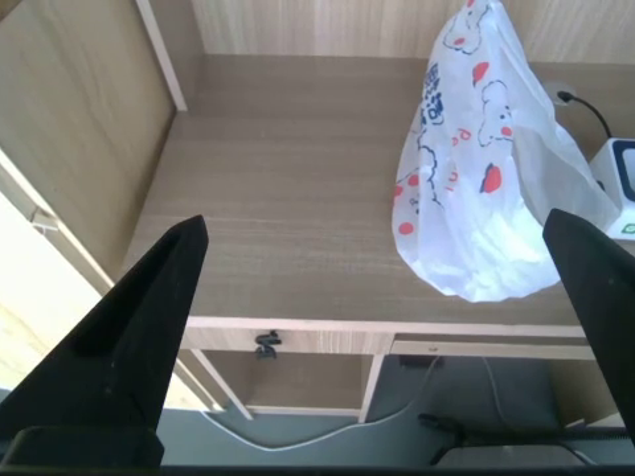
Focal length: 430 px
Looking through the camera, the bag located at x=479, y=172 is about 42.5 centimeters away.
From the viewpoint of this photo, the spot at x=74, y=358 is 7.9 centimeters away.
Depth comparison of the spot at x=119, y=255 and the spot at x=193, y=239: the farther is the spot at x=119, y=255.
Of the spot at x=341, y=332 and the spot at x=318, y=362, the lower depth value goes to the spot at x=341, y=332.
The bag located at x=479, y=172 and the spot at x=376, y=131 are 23.8 centimeters apart.
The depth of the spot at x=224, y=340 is 55.4 centimeters.
